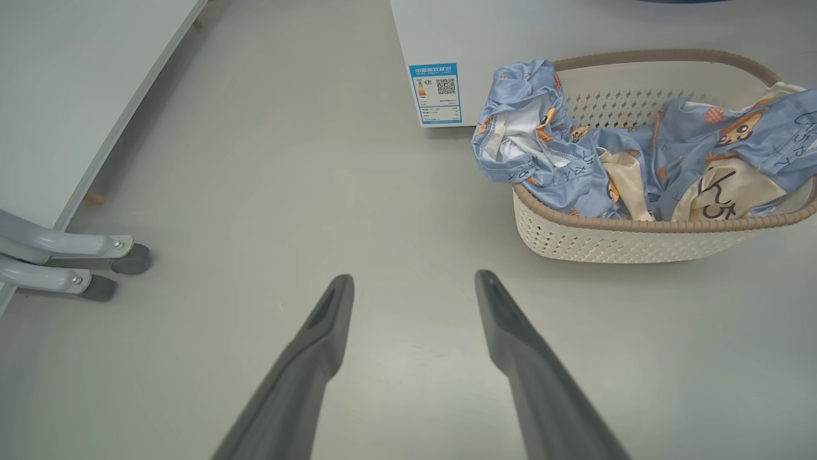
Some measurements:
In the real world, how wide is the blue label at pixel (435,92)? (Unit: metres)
around 0.065 m
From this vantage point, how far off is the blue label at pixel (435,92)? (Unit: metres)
around 0.464 m
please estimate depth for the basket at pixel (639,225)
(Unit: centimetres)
around 27.4 cm
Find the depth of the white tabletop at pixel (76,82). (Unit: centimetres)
around 57.6 cm
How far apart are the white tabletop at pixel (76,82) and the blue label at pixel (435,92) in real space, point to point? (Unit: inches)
around 28.0 in
